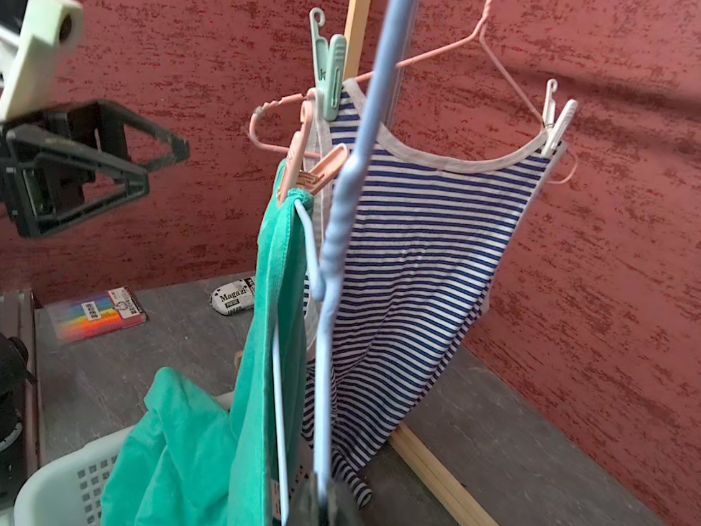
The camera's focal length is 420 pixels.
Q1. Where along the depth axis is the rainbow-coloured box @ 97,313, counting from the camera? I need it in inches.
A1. The depth is 26.9 in.

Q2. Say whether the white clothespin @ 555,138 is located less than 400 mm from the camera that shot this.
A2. No

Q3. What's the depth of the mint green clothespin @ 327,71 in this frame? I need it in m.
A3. Maybe 0.328 m.

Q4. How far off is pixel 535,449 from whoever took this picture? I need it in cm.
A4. 66.8 cm or so.

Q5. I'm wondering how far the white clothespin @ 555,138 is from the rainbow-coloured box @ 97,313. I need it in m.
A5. Somewhere around 0.721 m.

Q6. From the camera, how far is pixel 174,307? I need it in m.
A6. 0.758 m.

